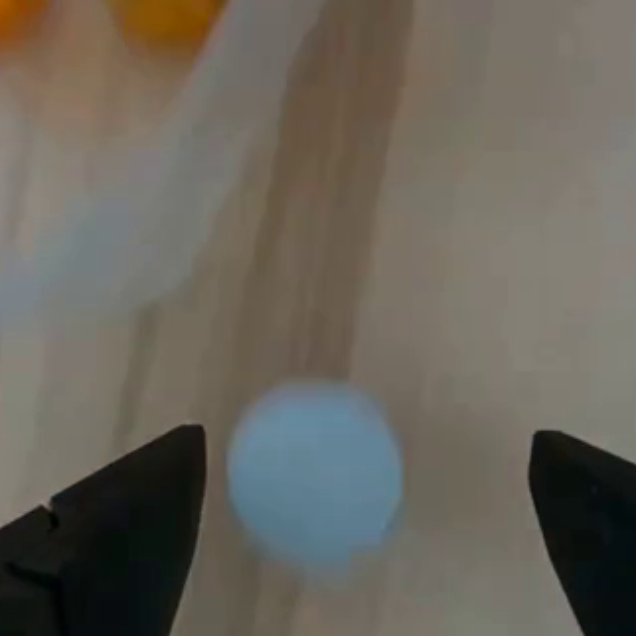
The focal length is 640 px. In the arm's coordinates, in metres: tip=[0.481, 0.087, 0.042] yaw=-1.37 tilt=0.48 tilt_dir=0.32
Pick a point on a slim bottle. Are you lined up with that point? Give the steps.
Slim bottle: pixel (317, 477)
Going straight down, the gripper lands at: (382, 465)
Error right in the image: about -0.010 m
Error up in the image: about -0.002 m
Image right, in the arm's axes = (cos(yaw), sin(yaw)) = (cos(-1.37), sin(-1.37)) = (0.199, -0.980)
Image up, in the arm's axes = (-sin(yaw), cos(yaw)) = (0.980, 0.199)
Move = error right * image right + error up * image up = -0.010 * (0.199, -0.980) + (-0.002) * (0.980, 0.199) = (-0.004, 0.009) m
New position = tip + move = (0.481, 0.087) + (-0.004, 0.009) = (0.477, 0.096) m
Length of the move = sqrt((-0.004)^2 + 0.009^2) = 0.010 m
Lined up (within 0.02 m)? 0.010 < 0.02, so yes
